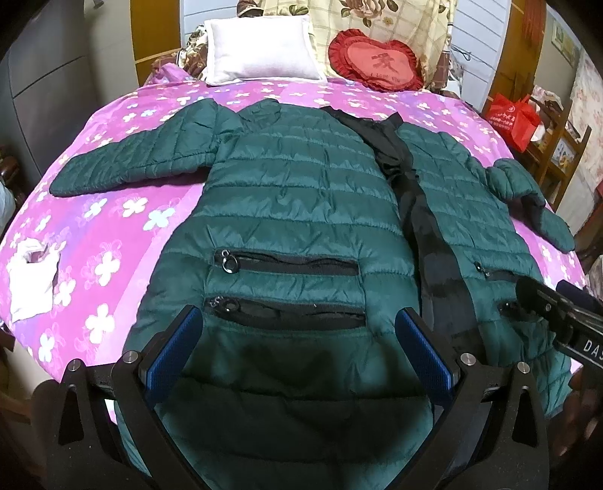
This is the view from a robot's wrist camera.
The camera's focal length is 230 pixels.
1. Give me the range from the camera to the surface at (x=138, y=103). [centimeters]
Roughly 45 centimeters from the viewpoint.
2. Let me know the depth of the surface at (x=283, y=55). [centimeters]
The surface at (x=283, y=55) sits about 61 centimeters away.
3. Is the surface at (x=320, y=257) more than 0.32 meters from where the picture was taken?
nope
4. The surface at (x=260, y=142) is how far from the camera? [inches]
Roughly 11 inches.
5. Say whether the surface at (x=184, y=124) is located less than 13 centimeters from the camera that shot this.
nope
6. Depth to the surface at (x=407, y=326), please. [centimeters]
10 centimeters, roughly.
